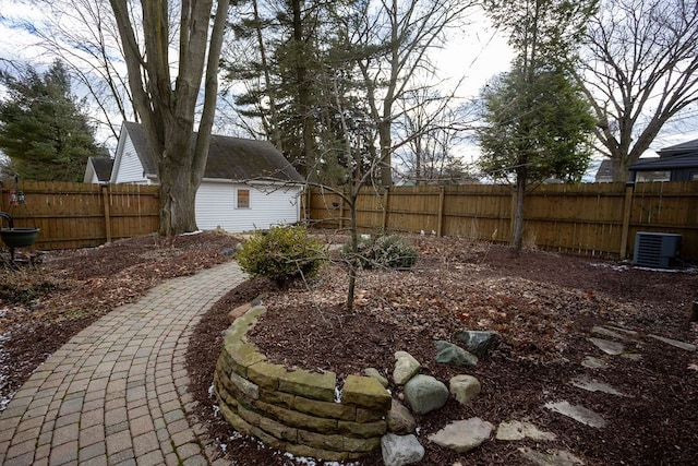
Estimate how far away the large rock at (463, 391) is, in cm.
206.6
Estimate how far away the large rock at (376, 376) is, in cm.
203.9
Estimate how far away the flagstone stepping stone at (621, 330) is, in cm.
320.3
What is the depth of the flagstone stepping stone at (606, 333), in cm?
310.0
